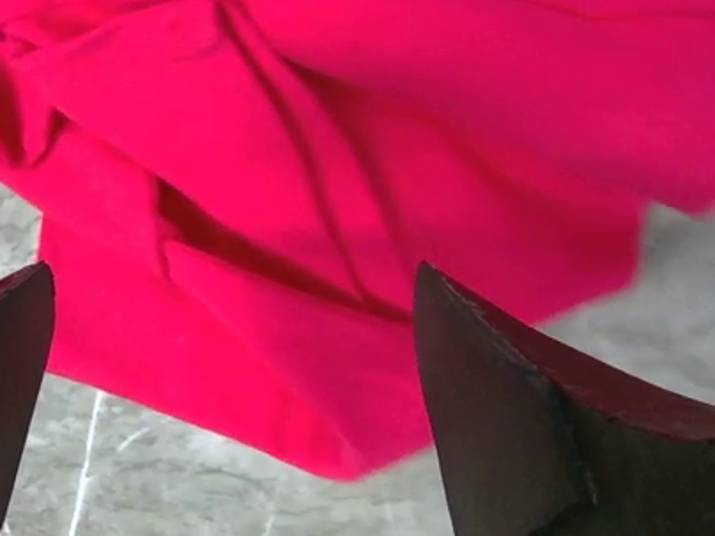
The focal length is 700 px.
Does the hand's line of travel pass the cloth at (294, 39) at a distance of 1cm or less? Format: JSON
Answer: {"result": false}
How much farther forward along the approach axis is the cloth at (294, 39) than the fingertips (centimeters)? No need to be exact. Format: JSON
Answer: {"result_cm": 6}
